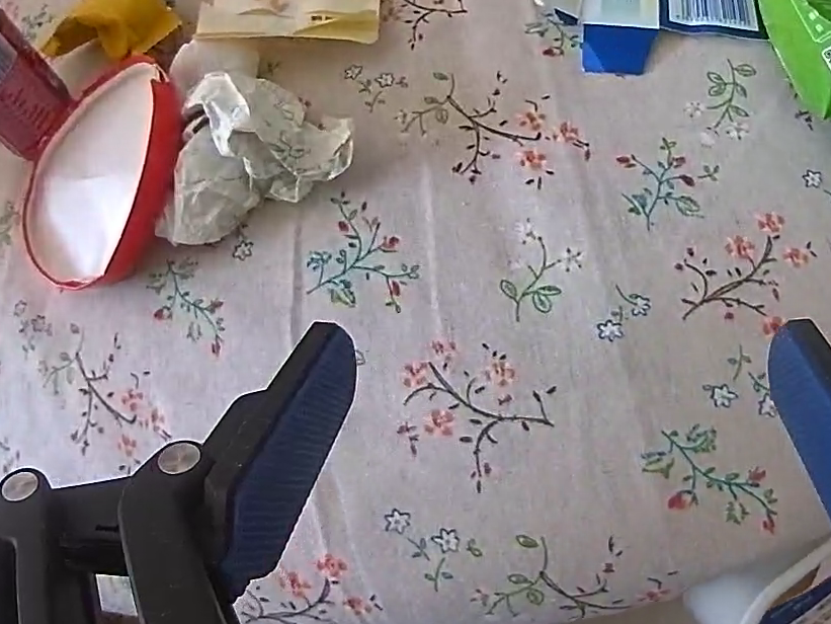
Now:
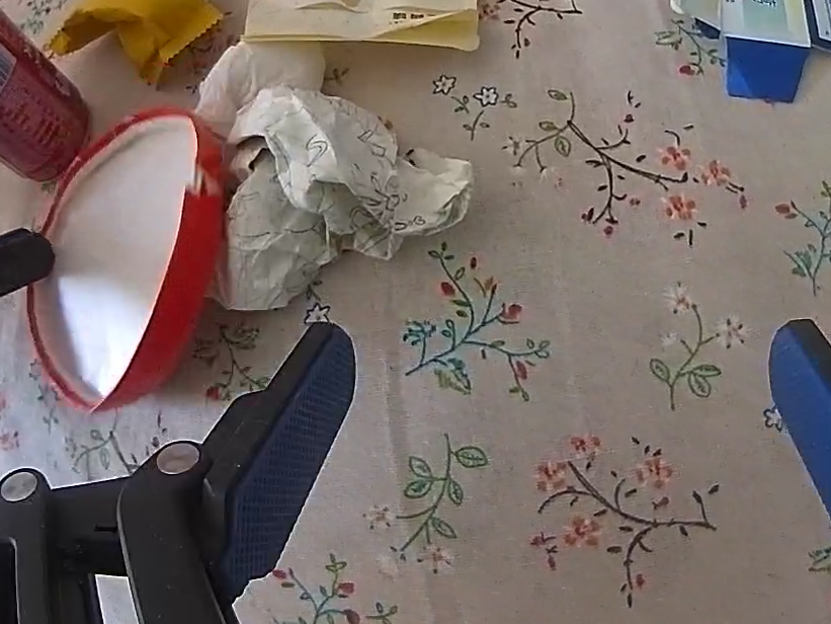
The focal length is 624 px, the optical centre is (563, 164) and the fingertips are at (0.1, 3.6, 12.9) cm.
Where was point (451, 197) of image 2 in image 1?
[339, 145]
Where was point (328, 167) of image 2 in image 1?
[243, 120]
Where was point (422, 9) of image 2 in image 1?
[334, 12]
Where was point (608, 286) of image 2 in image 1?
[469, 222]
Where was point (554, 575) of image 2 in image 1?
[414, 460]
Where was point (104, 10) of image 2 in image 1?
[88, 16]
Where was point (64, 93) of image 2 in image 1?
[54, 85]
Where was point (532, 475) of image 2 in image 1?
[400, 373]
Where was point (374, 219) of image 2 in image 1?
[282, 165]
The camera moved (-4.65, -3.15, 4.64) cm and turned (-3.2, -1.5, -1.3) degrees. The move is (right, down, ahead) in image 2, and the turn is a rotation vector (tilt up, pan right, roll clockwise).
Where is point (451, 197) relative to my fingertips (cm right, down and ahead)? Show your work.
Match in image 1: (339, 145)
Lens distortion: too large to triangulate
Estimated depth ≈ 18.6 cm
Right of the camera = (x − centre x) × depth ÷ focal length = (451 − 563) × 18.6 ÷ 624 = -3.3 cm
Down from the camera = (y − centre y) × depth ÷ focal length = (197 − 164) × 18.6 ÷ 624 = 1.0 cm
Offset = (right, down, depth) − fingertips = (-3.3, 1.0, 18.6) − (0.1, 3.6, 12.9) = (-3.4, -2.6, 5.7) cm
If I closed now, would that point be between the fingertips? no
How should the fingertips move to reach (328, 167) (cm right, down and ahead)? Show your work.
Match in image 1: (243, 120)
Lens distortion: too large to triangulate
Estimated depth ≈ 16.6 cm
Right of the camera ≈ -6.6 cm
Down from the camera ≈ 0.1 cm
Offset = (right, down, depth) − fingertips = (-6.6, 0.1, 16.6) − (0.1, 3.6, 12.9) = (-6.7, -3.5, 3.7) cm
If I closed now, would that point be between the fingertips? no
